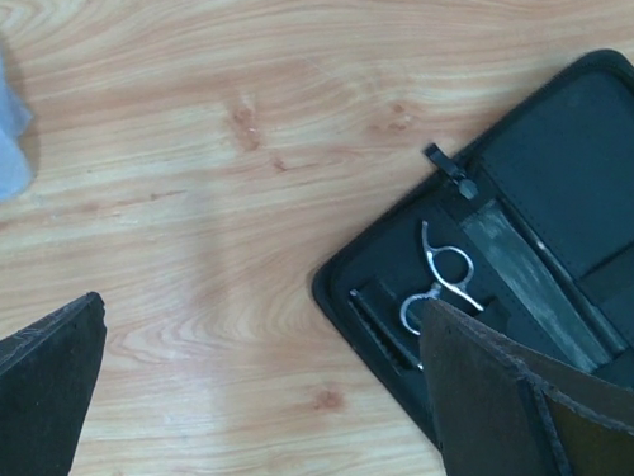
**Question:** How far from the camera would you say the case at pixel (632, 215) is? Reply in plain English.
**Answer:** Along the camera's viewing axis, the case at pixel (632, 215) is 32.3 centimetres out.

**Question:** How far from the camera would you say the surface at (549, 198) is? Reply in plain English.
**Answer:** Along the camera's viewing axis, the surface at (549, 198) is 32.2 centimetres out.

**Question:** How far from the camera would you say the surface at (577, 302) is? Reply in plain English.
**Answer:** Along the camera's viewing axis, the surface at (577, 302) is 33.0 centimetres out.

